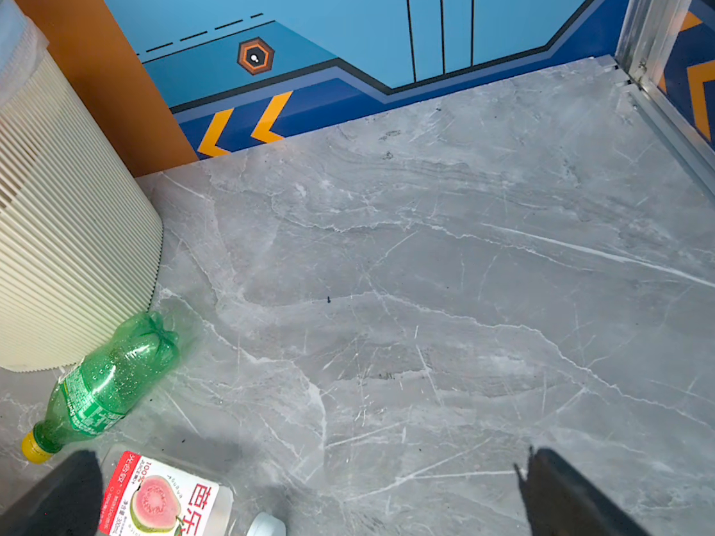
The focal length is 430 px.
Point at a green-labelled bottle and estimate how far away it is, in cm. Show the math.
Pixel: (101, 390)
Edge pixels: (75, 367), (122, 416)
Size in pixels = √((122 − 75)² + (416 − 367)²) = 68 px
Physical size ≈ 6.0 cm
Depth = focal length × physical size / size in pixels = 430 × 6.0 / 68 = 37.9 cm
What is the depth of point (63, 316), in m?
0.40
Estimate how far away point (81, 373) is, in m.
0.39
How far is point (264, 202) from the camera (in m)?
0.54
